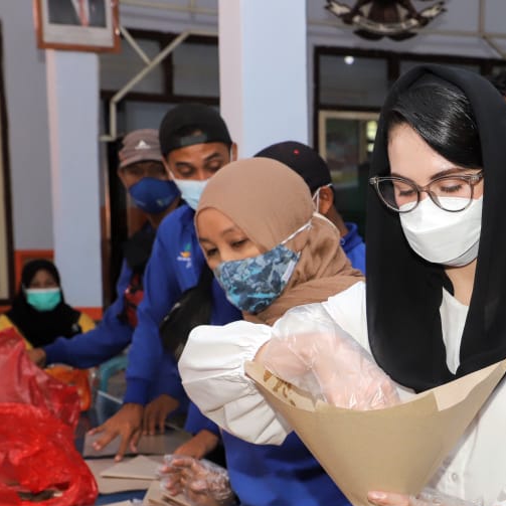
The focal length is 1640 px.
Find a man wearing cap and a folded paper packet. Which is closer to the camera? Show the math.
Man wearing cap: pixel (173, 285), depth ≈ 334.3 cm
Folded paper packet: pixel (382, 431), depth ≈ 175.4 cm
Depths: 175.4 < 334.3
Closer: folded paper packet
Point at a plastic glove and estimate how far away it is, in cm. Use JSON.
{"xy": [326, 362], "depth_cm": 197.2}
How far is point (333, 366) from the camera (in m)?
1.964
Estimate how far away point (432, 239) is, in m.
1.965
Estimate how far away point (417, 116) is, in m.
1.942
